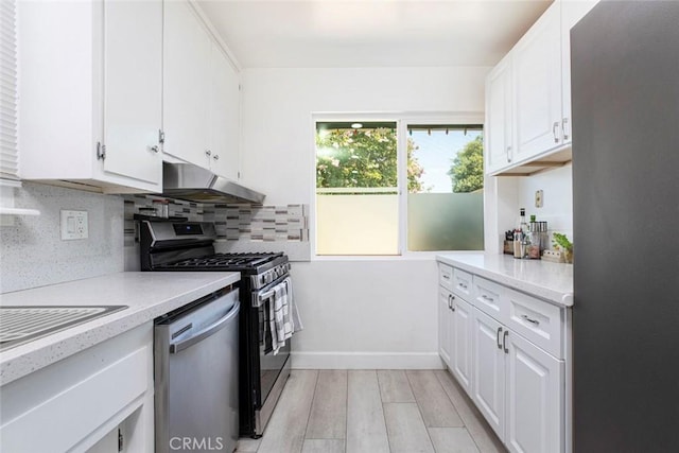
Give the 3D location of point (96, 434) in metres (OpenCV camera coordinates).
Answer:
(-0.57, 0.49, 0.79)

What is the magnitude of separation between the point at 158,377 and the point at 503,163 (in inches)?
88.9

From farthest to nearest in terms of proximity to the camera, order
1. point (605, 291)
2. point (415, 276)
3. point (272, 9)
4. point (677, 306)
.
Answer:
point (415, 276) > point (272, 9) > point (605, 291) > point (677, 306)

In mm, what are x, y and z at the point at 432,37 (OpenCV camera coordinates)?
(639, -1299, 2303)

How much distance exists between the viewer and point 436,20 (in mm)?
2109

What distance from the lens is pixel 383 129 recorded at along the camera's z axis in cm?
287

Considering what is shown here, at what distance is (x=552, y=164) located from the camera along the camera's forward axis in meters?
2.14

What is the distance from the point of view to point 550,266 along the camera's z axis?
1848mm

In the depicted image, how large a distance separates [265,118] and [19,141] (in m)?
1.75

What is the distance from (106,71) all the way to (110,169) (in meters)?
0.36

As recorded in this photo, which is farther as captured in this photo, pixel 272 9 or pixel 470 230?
pixel 470 230

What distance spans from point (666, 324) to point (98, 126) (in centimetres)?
176

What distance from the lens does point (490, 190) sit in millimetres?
2729

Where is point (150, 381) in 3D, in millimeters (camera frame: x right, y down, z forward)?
(-582, 476, 1028)

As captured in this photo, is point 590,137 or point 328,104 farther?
point 328,104

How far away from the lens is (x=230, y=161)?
2477mm

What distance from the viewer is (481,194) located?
2805 mm

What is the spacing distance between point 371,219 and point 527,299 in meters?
1.63

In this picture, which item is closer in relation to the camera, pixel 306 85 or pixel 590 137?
pixel 590 137

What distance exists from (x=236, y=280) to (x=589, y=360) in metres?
1.44

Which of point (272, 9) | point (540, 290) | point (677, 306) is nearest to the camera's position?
point (677, 306)

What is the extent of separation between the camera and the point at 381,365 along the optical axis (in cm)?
268

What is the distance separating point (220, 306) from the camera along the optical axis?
1.49m
